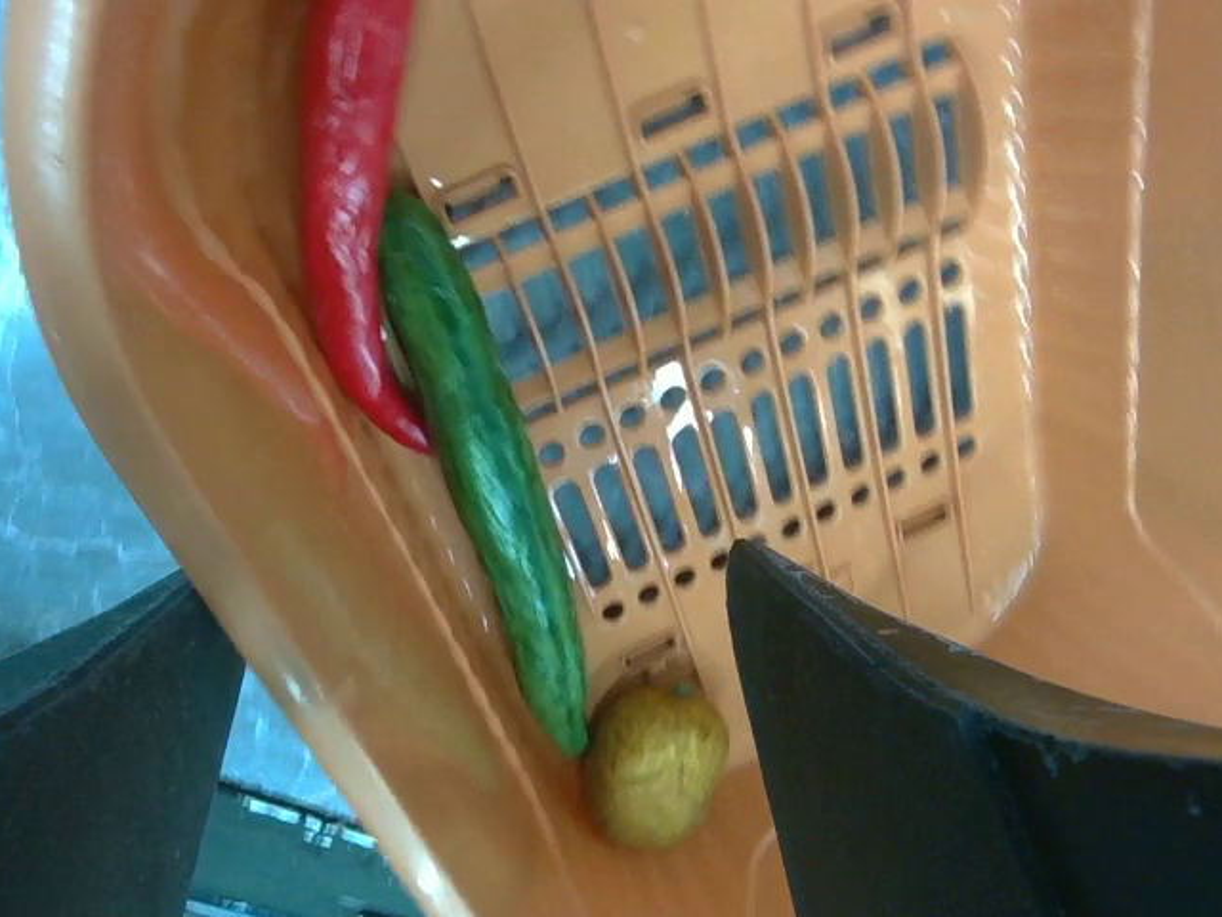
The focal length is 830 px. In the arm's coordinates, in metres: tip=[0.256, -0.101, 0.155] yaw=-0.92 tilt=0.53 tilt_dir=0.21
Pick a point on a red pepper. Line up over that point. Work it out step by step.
Red pepper: pixel (335, 142)
Going straight down, the gripper lands at: (401, 381)
Gap right in the image: about -0.015 m
Gap up in the image: about 0.068 m
Image right, in the arm's axes = (cos(yaw), sin(yaw)) = (cos(-0.92), sin(-0.92)) = (0.606, -0.796)
Image up, in the arm's axes = (-sin(yaw), cos(yaw)) = (0.796, 0.606)
Move = gap right * image right + gap up * image up = -0.015 * (0.606, -0.796) + 0.068 * (0.796, 0.606) = (0.045, 0.053) m
Goal = tip + move = (0.256, -0.101) + (0.045, 0.053) = (0.301, -0.048) m
Length of the move = sqrt(0.045^2 + 0.053^2) = 0.070 m
Lined up before the move (within 0.02 m)? 0.070 >= 0.02, so no
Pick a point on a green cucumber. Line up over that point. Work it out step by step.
Green cucumber: pixel (432, 297)
Going straight down, the gripper lands at: (401, 381)
Gap right in the image: about 0.009 m
Gap up in the image: about 0.027 m
Image right, in the arm's axes = (cos(yaw), sin(yaw)) = (cos(-0.92), sin(-0.92)) = (0.606, -0.796)
Image up, in the arm's axes = (-sin(yaw), cos(yaw)) = (0.796, 0.606)
Move = gap right * image right + gap up * image up = 0.009 * (0.606, -0.796) + 0.027 * (0.796, 0.606) = (0.027, 0.009) m
Goal = tip + move = (0.256, -0.101) + (0.027, 0.009) = (0.283, -0.092) m
Length of the move = sqrt(0.027^2 + 0.009^2) = 0.028 m
Lined up before the move (within 0.02 m)? 0.028 >= 0.02, so no
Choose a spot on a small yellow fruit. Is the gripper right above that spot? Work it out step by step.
Small yellow fruit: pixel (655, 755)
Going straight down, the gripper lands at: (401, 381)
Gap right in the image: about 0.087 m
Gap up in the image: about -0.149 m
Image right, in the arm's axes = (cos(yaw), sin(yaw)) = (cos(-0.92), sin(-0.92)) = (0.606, -0.796)
Image up, in the arm's axes = (-sin(yaw), cos(yaw)) = (0.796, 0.606)
Move = gap right * image right + gap up * image up = 0.087 * (0.606, -0.796) + (-0.149) * (0.796, 0.606) = (-0.066, -0.160) m
Goal = tip + move = (0.256, -0.101) + (-0.066, -0.160) = (0.190, -0.261) m
Length of the move = sqrt((-0.066)^2 + (-0.160)^2) = 0.173 m
Lined up (within 0.02 m)? 0.173 >= 0.02, so no
